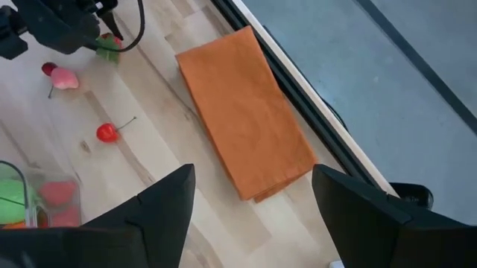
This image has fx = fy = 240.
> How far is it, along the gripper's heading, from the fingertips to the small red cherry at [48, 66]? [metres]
0.248
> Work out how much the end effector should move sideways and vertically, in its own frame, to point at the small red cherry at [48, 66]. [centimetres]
left: 27.4; up: 2.6
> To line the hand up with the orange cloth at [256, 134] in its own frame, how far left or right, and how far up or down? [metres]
right: 0.014; down: 0.066
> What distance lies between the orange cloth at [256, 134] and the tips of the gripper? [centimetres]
23.7
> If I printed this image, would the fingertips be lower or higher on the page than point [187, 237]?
higher
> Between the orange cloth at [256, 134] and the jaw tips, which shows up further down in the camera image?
the jaw tips
